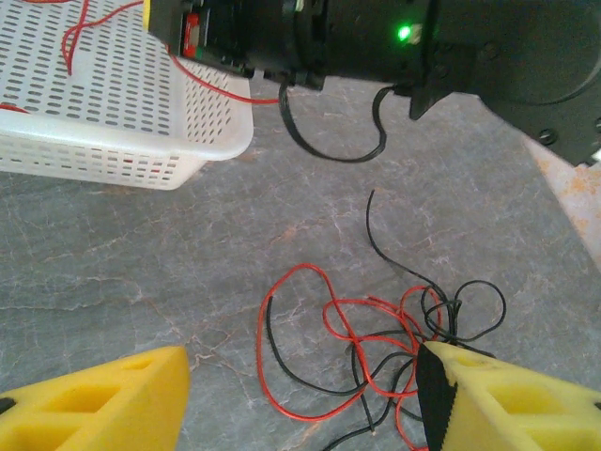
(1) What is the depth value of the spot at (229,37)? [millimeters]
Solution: 200 millimeters
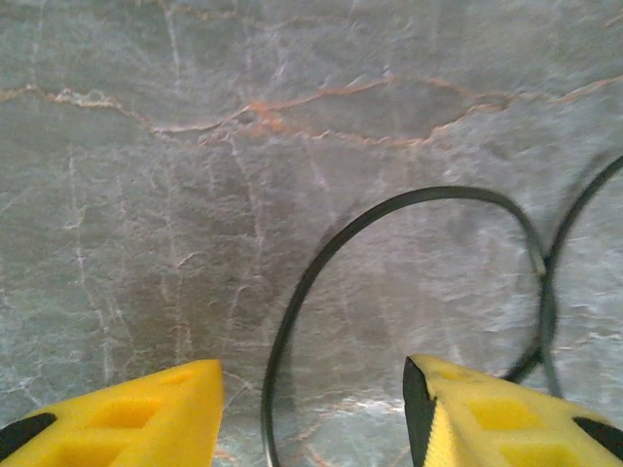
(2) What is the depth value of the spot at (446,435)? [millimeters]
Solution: 65 millimeters
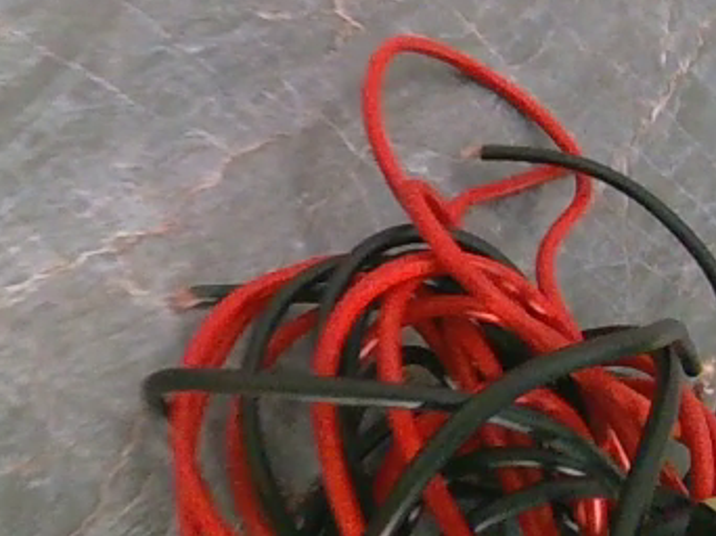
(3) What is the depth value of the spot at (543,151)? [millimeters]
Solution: 181 millimeters
